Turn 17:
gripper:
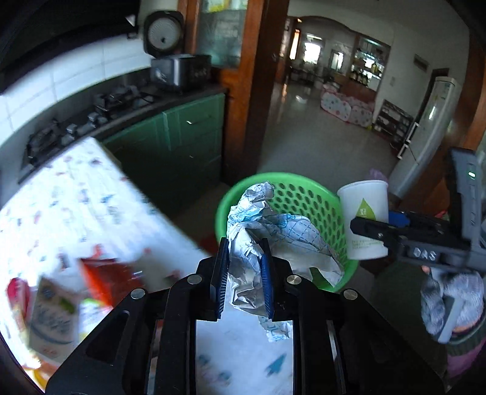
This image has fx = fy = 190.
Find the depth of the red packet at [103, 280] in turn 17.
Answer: It's about 136 mm away.
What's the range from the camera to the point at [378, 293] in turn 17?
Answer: Approximately 814 mm.
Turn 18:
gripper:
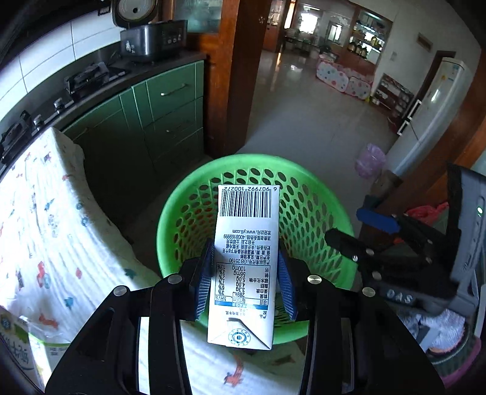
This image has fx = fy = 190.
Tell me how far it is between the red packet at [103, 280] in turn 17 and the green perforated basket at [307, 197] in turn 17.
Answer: 417 mm or so.
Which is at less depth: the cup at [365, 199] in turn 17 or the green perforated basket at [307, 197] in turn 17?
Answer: The cup.
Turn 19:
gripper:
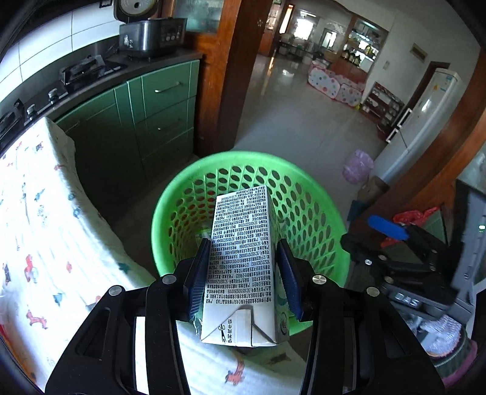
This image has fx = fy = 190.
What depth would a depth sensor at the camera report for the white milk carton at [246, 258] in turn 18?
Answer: 105 mm or so.
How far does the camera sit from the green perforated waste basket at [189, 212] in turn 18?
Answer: I'd estimate 274 mm.
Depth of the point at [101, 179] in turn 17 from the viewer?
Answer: Roughly 317 mm.
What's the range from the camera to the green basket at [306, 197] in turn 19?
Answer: I'd estimate 312 mm.
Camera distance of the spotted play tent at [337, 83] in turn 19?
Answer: About 2636 mm.
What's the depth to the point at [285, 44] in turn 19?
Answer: I'd estimate 4051 mm.
